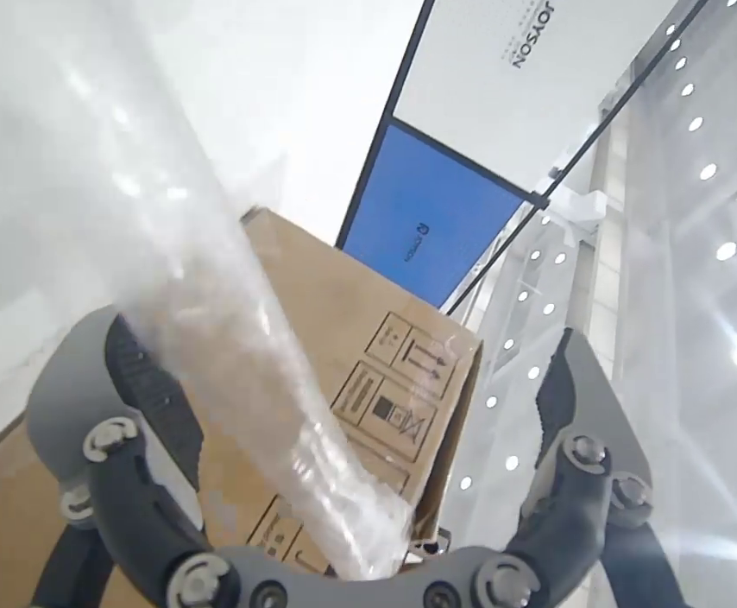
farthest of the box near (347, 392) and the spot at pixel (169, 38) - The box near (347, 392).
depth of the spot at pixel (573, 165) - 7ft.
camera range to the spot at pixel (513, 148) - 8ft.
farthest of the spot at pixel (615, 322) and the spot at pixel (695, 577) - The spot at pixel (615, 322).
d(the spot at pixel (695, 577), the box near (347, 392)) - 20ft.
